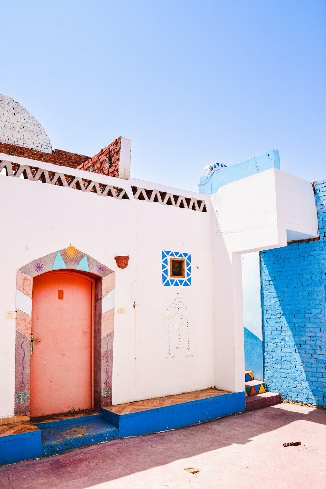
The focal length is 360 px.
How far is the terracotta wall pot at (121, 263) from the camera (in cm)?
544.5
